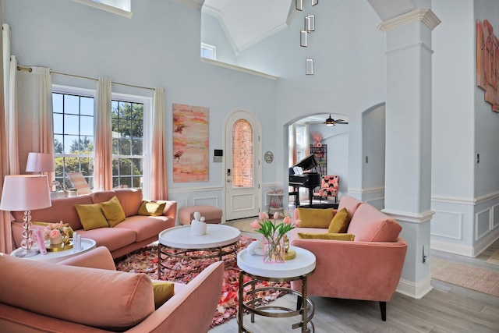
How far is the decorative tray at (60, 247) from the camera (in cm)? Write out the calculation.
Endpoints: (46, 248), (73, 245)
True size ≈ 25.5 cm
Size in the image = √((73 - 46)² + (248 - 245)²) = 27 px
Focal length ≈ 280 px
Distance = focal length × true size / size in the image = 280 × 25.5 / 27 = 264.4 cm
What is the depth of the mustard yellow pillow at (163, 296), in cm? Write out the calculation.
Endpoints: (156, 281), (156, 309)
True size ≈ 14.2 cm
Size in the image = 309 - 281 = 28 px
Distance = focal length × true size / size in the image = 280 × 14.2 / 28 = 142.0 cm
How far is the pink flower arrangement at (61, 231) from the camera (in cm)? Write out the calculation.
Endpoints: (43, 229), (73, 230)
True size ≈ 27.9 cm
Size in the image = √((73 - 43)² + (230 - 229)²) = 30 px
Distance = focal length × true size / size in the image = 280 × 27.9 / 30 = 260.4 cm
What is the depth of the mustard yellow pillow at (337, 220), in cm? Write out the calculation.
Endpoints: (344, 207), (335, 233)
True size ≈ 31.4 cm
Size in the image = √((344 - 335)² + (233 - 207)²) = 28 px
Distance = focal length × true size / size in the image = 280 × 31.4 / 28 = 314.0 cm
